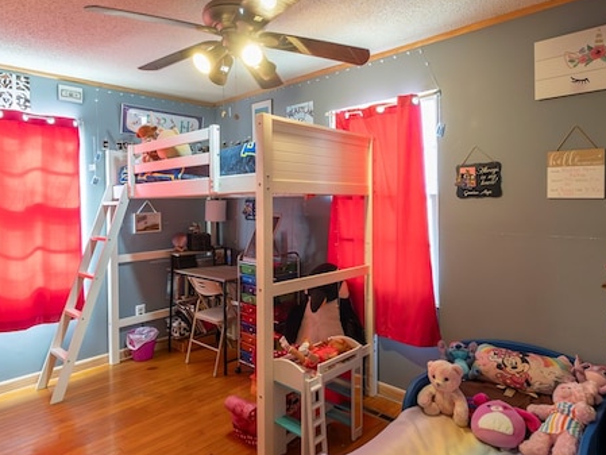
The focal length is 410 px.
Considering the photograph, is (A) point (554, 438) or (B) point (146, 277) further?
(B) point (146, 277)

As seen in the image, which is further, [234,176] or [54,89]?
[54,89]

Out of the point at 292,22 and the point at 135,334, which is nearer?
the point at 292,22

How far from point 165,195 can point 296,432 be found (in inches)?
71.2

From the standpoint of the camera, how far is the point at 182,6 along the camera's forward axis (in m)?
2.10

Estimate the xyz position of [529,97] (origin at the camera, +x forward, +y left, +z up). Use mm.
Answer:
(2267, -1280, 736)

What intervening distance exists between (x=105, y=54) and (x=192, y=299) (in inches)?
91.6

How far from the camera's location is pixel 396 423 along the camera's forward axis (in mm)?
2192

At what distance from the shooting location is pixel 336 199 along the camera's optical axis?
3.18 metres

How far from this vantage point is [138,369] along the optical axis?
3.63 metres

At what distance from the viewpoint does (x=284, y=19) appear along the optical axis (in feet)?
7.49

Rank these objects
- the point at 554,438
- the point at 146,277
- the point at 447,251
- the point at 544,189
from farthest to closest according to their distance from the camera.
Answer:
the point at 146,277 > the point at 447,251 > the point at 544,189 > the point at 554,438

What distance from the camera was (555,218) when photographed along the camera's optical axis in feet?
7.33

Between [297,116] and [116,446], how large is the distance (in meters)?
2.70

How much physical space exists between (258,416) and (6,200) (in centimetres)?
249

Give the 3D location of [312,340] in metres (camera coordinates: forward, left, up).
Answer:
(2.94, -0.07, -0.80)

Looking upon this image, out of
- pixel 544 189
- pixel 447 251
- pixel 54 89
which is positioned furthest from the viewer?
pixel 54 89

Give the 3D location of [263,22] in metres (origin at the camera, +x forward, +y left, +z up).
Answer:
(1.83, 0.18, 0.95)

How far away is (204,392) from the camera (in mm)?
3206

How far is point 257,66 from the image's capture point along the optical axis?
6.44ft

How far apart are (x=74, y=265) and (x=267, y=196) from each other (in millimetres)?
2196

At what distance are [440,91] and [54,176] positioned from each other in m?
3.06

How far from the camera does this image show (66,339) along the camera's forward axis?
3.49 meters
